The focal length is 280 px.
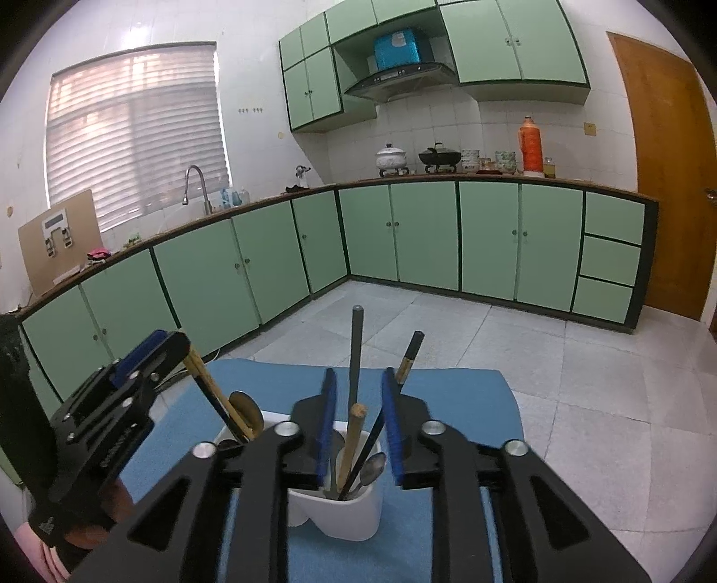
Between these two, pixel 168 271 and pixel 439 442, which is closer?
pixel 439 442

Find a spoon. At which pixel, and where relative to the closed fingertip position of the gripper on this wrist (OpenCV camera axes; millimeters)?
[374,467], offset (11, 78, 44)

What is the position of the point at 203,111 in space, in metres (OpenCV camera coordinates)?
(-1.165, -1.459, 1.436)

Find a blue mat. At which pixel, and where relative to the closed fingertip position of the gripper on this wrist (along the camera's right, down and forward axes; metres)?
(457,395), offset (0.149, 0.098, 0.254)

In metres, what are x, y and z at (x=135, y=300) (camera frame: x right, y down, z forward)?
(-1.108, -0.027, 1.038)

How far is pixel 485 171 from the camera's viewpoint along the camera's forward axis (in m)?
1.361

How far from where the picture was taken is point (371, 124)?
2056mm

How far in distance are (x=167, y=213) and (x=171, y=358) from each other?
190.3 centimetres

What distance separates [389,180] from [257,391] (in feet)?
5.194

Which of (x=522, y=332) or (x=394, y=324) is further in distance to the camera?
(x=394, y=324)

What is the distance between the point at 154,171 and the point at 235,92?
938mm

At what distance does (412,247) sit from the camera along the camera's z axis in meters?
1.782

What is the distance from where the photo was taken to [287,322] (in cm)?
176.8

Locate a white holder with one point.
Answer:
[354,516]

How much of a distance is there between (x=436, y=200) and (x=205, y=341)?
1.575 m

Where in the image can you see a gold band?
(403, 372)

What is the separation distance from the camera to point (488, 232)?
1401 millimetres

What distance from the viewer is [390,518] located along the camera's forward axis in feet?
0.759

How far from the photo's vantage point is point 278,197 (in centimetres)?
163.1

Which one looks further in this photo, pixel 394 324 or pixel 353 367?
pixel 394 324

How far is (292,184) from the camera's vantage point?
223.4 cm
